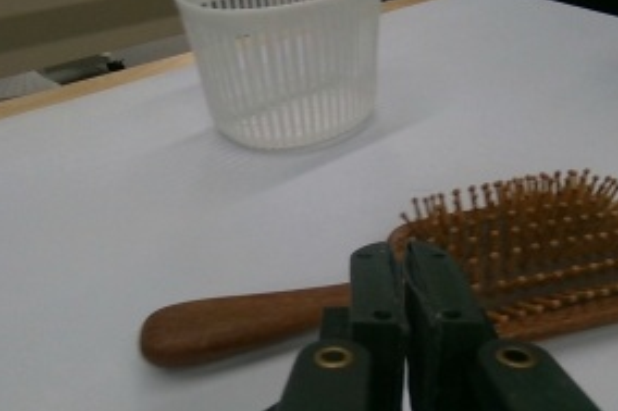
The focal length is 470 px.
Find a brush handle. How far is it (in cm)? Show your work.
Position in the image: (199, 331)
Edges: (242, 297), (250, 348)
Span in the image = √((250 − 242)² + (348 − 297)²) = 52 px
True span ≈ 2.3 cm
Distance = focal length × true span ÷ span in the image = 470 × 2.3 ÷ 52 = 20.8 cm
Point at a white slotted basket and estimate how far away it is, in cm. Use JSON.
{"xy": [281, 44], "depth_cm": 27.6}
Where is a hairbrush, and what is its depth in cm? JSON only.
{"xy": [553, 238], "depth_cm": 22.7}
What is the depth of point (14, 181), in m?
0.311
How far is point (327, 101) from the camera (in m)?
0.314
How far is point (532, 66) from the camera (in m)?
0.426
